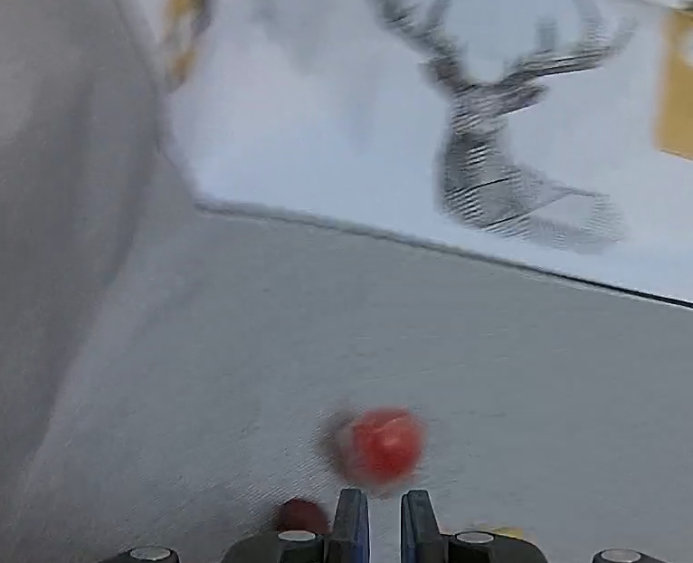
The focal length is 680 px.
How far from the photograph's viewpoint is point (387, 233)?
37.3 centimetres

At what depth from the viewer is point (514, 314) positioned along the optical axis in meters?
0.35

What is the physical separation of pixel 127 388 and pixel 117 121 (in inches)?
4.49

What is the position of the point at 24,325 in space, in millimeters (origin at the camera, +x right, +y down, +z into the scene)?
(-116, 14, 225)

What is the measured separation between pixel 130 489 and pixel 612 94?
386 millimetres

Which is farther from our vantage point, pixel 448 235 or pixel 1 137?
pixel 448 235

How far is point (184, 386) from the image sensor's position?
0.28m

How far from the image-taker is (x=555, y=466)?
0.28 meters

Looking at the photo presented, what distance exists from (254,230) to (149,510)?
0.17 m

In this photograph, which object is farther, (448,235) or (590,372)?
(448,235)

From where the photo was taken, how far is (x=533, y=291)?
36.1 centimetres

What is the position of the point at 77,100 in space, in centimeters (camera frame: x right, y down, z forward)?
(-10.5, -7.2, 24.4)

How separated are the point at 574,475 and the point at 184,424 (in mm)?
170

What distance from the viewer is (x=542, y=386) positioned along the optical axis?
0.31m

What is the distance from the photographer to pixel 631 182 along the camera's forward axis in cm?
42.7

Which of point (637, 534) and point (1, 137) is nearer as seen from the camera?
point (1, 137)

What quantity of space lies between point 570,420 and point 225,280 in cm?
17.8

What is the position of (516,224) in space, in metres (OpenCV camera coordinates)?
(0.101, -0.035, 0.397)

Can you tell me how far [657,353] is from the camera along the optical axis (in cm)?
34.3

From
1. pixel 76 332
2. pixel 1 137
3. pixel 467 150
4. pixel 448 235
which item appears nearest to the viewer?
pixel 1 137

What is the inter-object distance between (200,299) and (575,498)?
0.632ft

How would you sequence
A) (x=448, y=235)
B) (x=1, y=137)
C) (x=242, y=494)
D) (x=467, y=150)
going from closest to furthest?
(x=1, y=137)
(x=242, y=494)
(x=448, y=235)
(x=467, y=150)

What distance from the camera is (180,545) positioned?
0.23 meters
